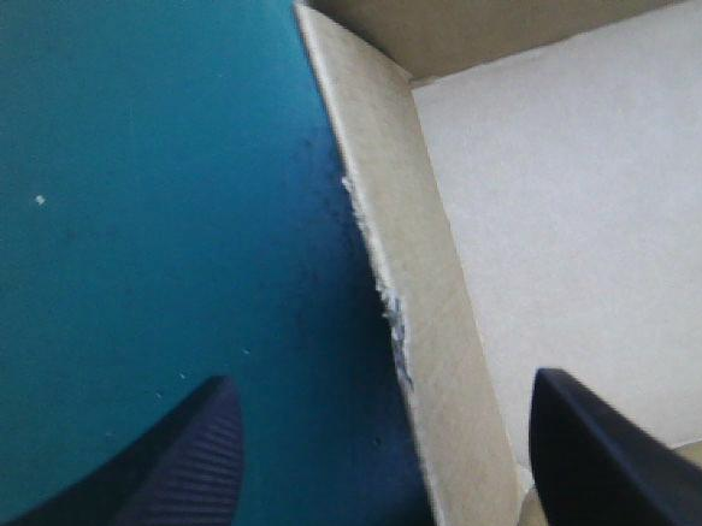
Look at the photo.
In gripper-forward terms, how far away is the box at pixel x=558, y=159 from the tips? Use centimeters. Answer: About 15.4 cm
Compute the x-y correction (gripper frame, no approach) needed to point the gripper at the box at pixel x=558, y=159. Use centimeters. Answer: 7.6 cm to the right / 2.1 cm up
